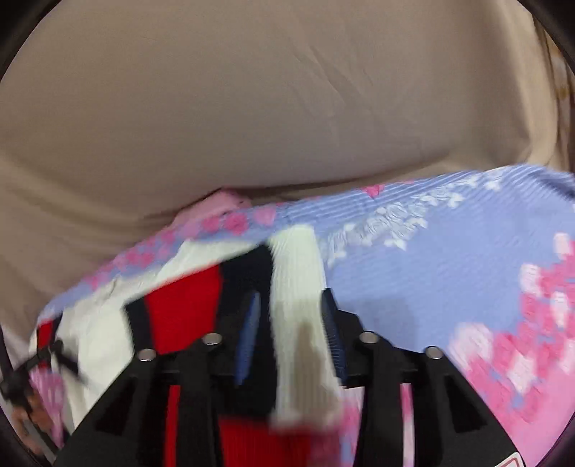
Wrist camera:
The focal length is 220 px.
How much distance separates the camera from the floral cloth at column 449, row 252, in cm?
about 15.1 cm
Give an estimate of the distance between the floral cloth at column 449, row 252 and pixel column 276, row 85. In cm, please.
about 21.4 cm
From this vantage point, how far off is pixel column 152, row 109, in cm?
about 16.5 cm
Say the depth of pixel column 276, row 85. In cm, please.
about 17.1 cm
